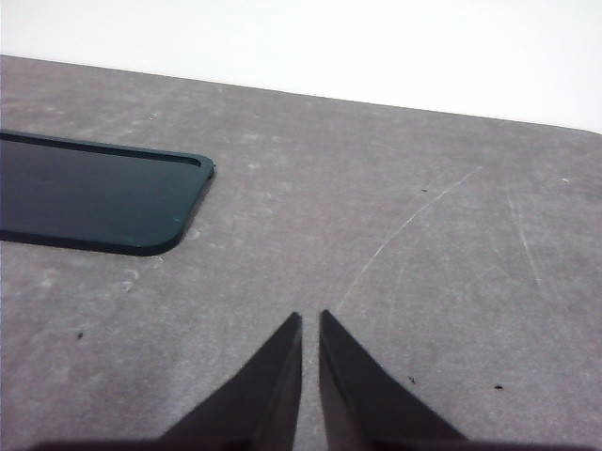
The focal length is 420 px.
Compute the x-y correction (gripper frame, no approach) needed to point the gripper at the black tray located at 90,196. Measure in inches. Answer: 7.3 inches to the left, 1.4 inches down
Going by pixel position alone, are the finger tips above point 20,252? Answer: no
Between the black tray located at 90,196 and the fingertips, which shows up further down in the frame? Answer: the fingertips
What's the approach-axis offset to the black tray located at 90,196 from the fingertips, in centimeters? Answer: 24.0 centimeters
